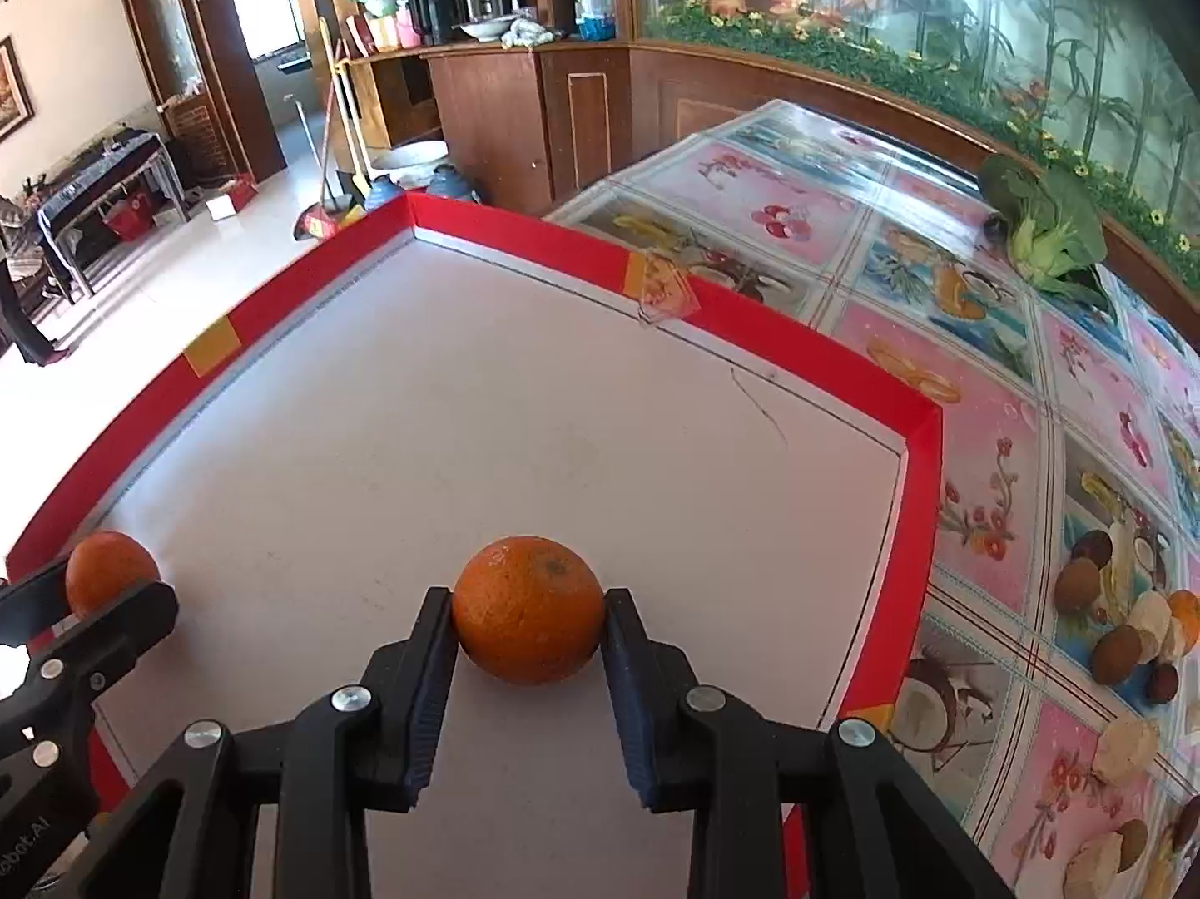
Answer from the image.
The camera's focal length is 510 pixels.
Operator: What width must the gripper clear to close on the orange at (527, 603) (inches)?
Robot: 1.3 inches
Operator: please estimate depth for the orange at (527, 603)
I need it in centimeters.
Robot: 10.0 centimeters
